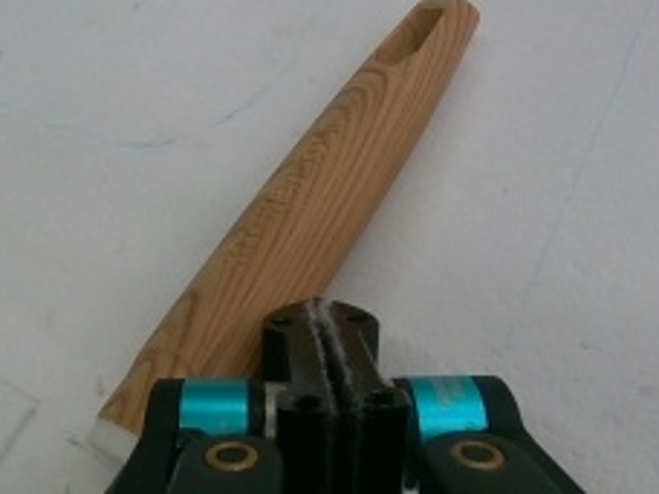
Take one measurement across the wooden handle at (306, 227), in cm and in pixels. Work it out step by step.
Physical size ≈ 1.7 cm
Edge pixels: (261, 193), (344, 256)
Apparent size = sqrt((344 - 261)^2 + (256 - 193)^2) = 104 px
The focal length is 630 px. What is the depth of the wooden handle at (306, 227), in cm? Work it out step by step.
Distance from the camera = focal length * physical size / apparent size = 630 * 1.7 / 104 = 10.3 cm
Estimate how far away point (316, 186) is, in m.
0.10
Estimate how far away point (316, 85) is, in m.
0.15
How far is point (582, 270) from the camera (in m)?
0.12
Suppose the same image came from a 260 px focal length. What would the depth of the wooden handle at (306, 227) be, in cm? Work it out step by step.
Distance from the camera = focal length * physical size / apparent size = 260 * 1.7 / 104 = 4.2 cm
